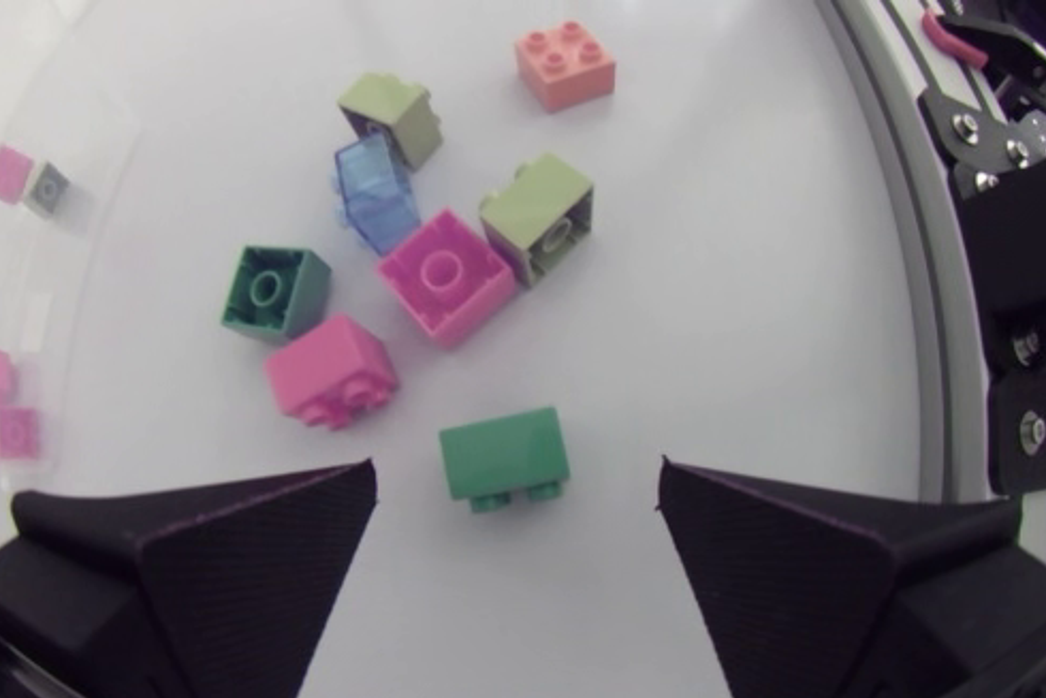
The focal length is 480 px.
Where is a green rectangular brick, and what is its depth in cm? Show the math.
Position in the image: (502, 462)
Opposite edges: (444, 473), (564, 450)
Span in pixels = sqrt((564 - 444)^2 + (473 - 450)^2) = 122 px
True span: about 3.1 cm
Depth = focal length * true span / span in pixels = 480 * 3.1 / 122 = 12.2 cm
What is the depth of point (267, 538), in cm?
6.3
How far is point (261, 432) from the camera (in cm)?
16.3
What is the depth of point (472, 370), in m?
0.160
